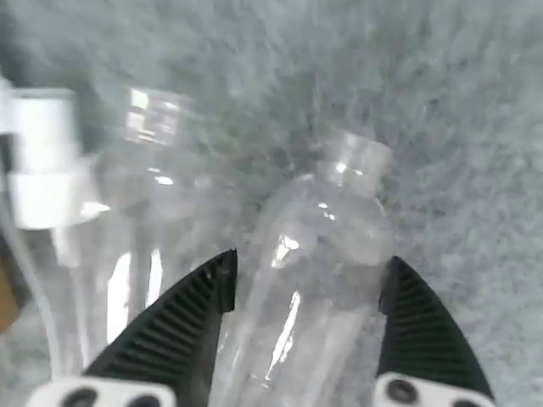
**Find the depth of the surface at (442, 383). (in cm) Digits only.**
7.9

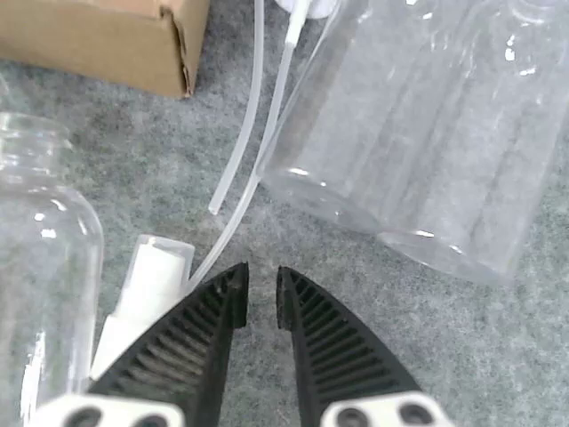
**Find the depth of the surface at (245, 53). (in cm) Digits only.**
14.0

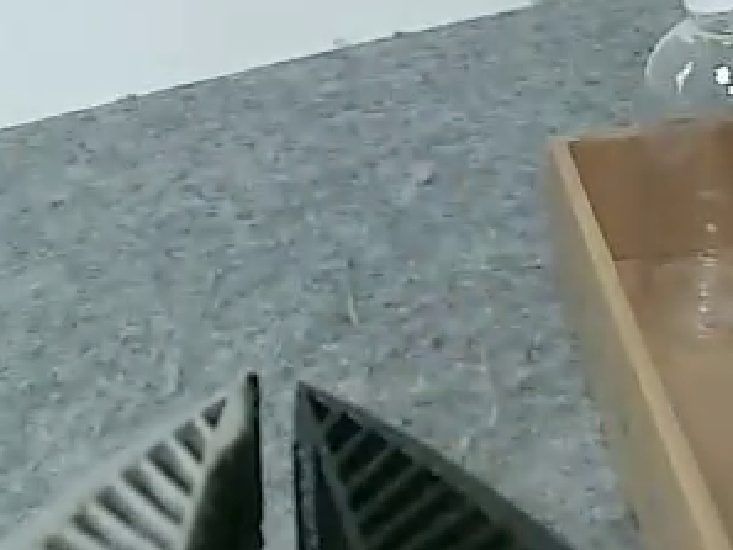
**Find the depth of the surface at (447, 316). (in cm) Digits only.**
35.7

